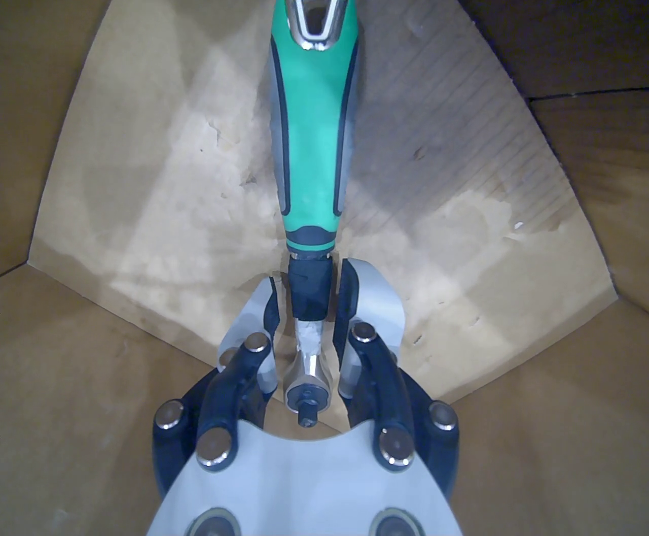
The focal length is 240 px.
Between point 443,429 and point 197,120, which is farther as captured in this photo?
point 197,120

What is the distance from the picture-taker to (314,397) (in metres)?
0.13

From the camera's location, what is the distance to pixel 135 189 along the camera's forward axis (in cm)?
11.4

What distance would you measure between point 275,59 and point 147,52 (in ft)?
0.19

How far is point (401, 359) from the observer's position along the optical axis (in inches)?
6.40

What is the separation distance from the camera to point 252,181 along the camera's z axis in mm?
112

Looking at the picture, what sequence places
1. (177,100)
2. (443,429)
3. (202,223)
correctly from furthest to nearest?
(202,223) > (177,100) > (443,429)

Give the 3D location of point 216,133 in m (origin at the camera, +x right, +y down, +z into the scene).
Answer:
(-0.043, -0.056, 0.103)

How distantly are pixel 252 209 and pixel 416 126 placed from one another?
8.1 centimetres

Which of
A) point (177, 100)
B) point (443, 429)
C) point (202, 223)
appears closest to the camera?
point (443, 429)

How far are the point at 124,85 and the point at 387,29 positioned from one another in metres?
0.11

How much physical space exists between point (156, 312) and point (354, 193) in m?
0.13

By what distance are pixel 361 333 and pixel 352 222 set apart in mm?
56

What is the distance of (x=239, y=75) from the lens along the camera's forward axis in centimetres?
9.3

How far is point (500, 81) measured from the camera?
0.294ft

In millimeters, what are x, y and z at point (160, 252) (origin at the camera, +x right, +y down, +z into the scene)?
(-83, -6, 129)

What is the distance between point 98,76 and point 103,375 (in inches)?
5.55

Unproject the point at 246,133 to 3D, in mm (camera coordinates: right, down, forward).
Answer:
(-30, -56, 103)

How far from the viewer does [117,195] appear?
11.5 cm

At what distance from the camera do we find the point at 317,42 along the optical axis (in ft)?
0.22

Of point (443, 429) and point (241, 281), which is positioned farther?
point (241, 281)

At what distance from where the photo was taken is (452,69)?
89mm
